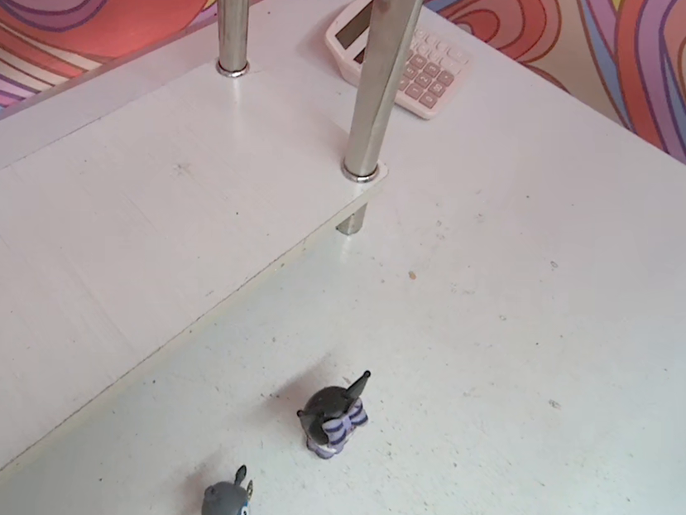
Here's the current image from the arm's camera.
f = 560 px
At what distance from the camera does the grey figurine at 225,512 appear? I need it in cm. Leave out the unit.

31.5

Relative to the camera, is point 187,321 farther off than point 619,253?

No.

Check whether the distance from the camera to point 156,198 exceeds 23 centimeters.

Yes.

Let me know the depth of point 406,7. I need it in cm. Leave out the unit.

34.4

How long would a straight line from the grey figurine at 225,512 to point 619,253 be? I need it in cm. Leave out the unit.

39.9

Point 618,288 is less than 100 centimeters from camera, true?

Yes.

